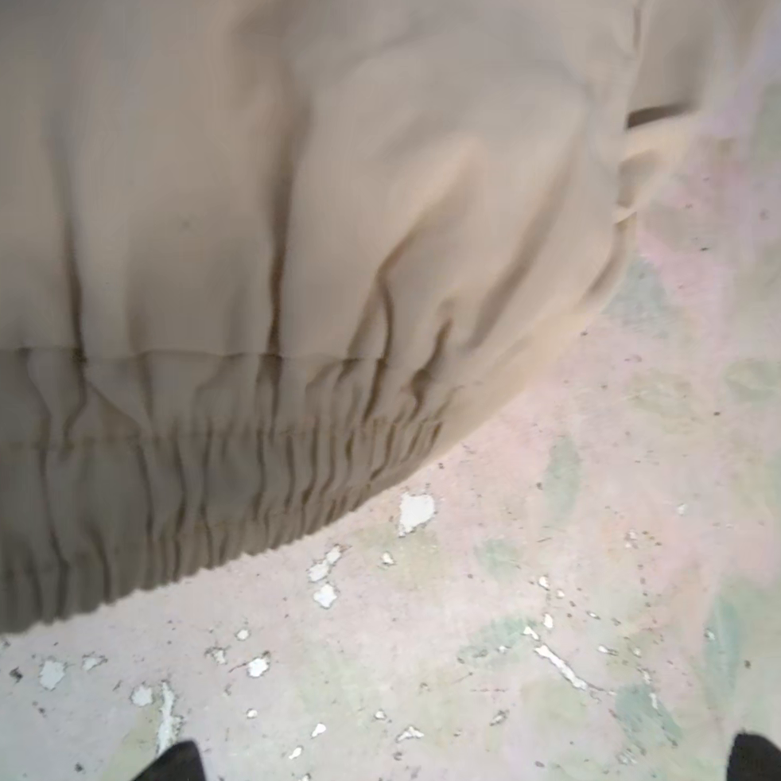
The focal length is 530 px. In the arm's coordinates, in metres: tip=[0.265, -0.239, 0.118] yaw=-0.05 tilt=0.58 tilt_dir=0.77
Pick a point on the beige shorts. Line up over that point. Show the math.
Beige shorts: at (135, 219)
Where the gripper would land: (337, 585)
Offset right in the picture ≈ -0.057 m
Offset up in the picture ≈ 0.107 m
Picture right, in the arm's axes = (cos(yaw), sin(yaw)) = (cos(-0.05), sin(-0.05)) = (0.999, -0.050)
Picture up, in the arm's axes = (-sin(yaw), cos(yaw)) = (0.050, 0.999)
Move = offset right × picture right + offset up × picture up = -0.057 × (0.999, -0.050) + 0.107 × (0.050, 0.999) = (-0.052, 0.110) m
Goal = tip + move = (0.265, -0.239) + (-0.052, 0.110) = (0.213, -0.129) m
Distance to move = √((-0.052)² + 0.110²) = 0.122 m
Lined up already (within 0.02 m)? 0.122 ≥ 0.02, so no
